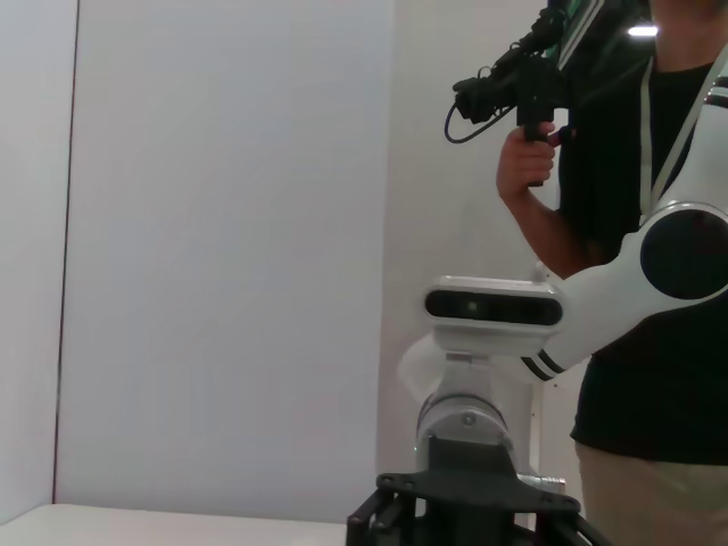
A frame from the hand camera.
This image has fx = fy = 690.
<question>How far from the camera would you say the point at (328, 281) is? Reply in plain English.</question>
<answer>84.1cm, roughly.</answer>
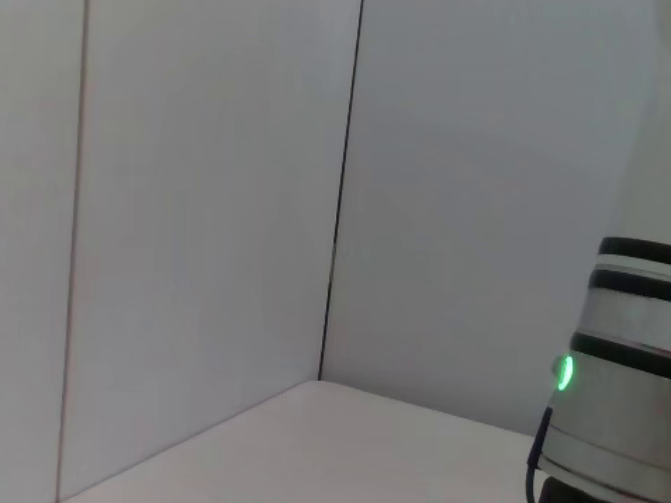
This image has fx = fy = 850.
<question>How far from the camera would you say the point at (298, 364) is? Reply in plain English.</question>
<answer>86.4cm, roughly.</answer>
